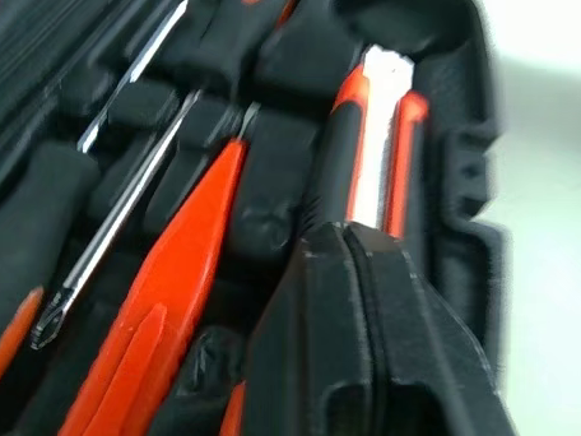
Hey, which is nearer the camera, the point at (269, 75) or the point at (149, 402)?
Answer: the point at (149, 402)
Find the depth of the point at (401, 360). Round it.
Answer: ~0.06 m
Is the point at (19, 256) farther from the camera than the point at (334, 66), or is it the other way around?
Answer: the point at (334, 66)
